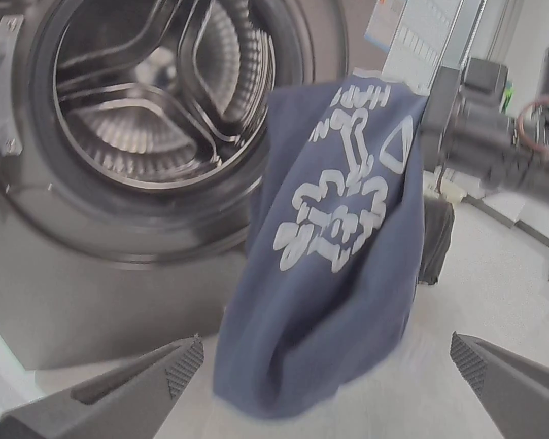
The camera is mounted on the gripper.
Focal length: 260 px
distance camera the point at (375, 230)
Use metres. Format: JSON
Answer: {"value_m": 0.147}
If you measured straight from the point at (418, 426) to the point at (330, 74) with a ruler, what would you get? Use metres. Format: JSON
Answer: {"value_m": 0.696}
Not the pixel distance, the real one: how far is the point at (474, 291) from the point at (460, 101)? Use metres. Format: JSON
Answer: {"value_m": 1.082}
Depth reading at the point at (474, 291)? Use metres. Format: JSON
Answer: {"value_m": 0.878}
